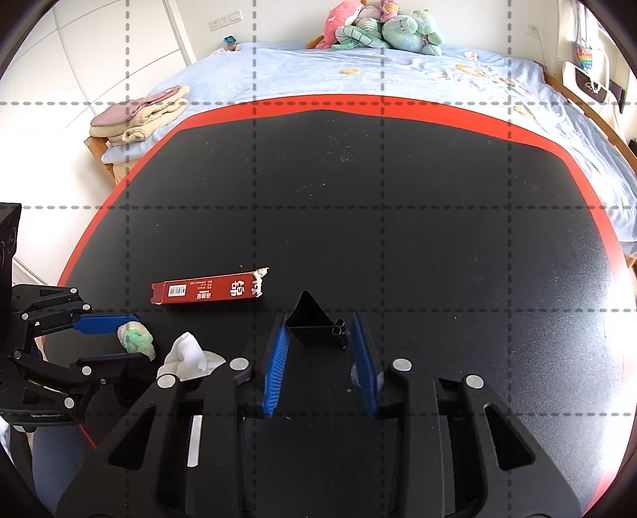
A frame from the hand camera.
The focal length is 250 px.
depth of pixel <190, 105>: 62.7 cm
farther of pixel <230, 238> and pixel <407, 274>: Pixel <230, 238>
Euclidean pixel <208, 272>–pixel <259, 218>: 6.0 cm
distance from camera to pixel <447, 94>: 43.4 cm
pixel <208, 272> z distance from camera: 17.1 cm
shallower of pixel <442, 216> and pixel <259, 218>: Pixel <442, 216>
